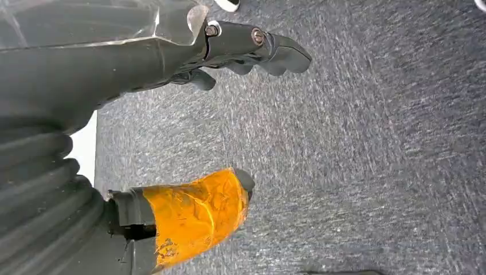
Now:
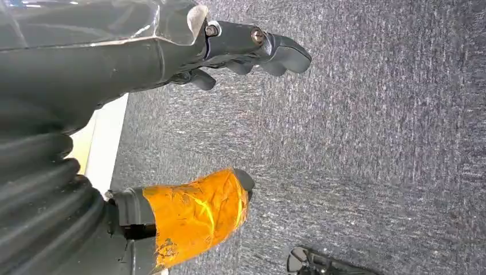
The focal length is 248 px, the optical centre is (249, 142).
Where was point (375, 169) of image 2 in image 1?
[339, 172]
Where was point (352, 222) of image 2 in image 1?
[338, 229]
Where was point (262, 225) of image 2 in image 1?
[258, 265]
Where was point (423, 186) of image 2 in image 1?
[382, 173]
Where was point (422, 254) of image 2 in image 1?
[405, 235]
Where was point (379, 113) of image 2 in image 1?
[325, 124]
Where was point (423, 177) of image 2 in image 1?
[379, 166]
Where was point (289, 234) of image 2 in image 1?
[286, 264]
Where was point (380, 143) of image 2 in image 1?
[335, 149]
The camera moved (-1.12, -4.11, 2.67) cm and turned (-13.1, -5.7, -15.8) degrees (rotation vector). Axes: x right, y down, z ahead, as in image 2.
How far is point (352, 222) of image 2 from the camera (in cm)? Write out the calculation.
Match in image 1: (338, 229)
Lens distortion: small
With the camera's turn undone = (338, 229) rotated by (13.1, 5.7, 15.8) degrees = (341, 195)
Shift in y = 195 - 222 = -27 px
Pixels from centre = 195 - 142 = 53 px
Depth = (focal length * move down - pixels from centre * move ahead) / shift = (248 * (-4.11) - 53 * 2.67) / (-27) = (-1019.28 - 141.51) / (-27) = -1160.79 / (-27) = 43.0 cm
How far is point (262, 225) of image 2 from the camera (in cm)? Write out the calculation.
Match in image 1: (258, 265)
Lens distortion: small
With the camera's turn undone = (258, 265) rotated by (13.1, 5.7, 15.8) degrees = (257, 203)
Shift in y = 203 - 225 = -22 px
Pixels from centre = 203 - 142 = 61 px
Depth = (focal length * move down - pixels from centre * move ahead) / shift = (248 * (-4.11) - 61 * 2.67) / (-22) = (-1019.28 - 162.87) / (-22) = -1182.15 / (-22) = 53.7 cm
